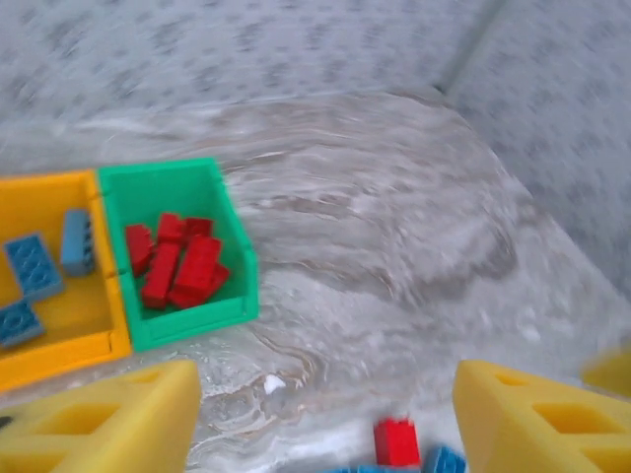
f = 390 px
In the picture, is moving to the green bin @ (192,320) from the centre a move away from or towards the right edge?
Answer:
away from
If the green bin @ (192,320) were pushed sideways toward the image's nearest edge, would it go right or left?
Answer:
left
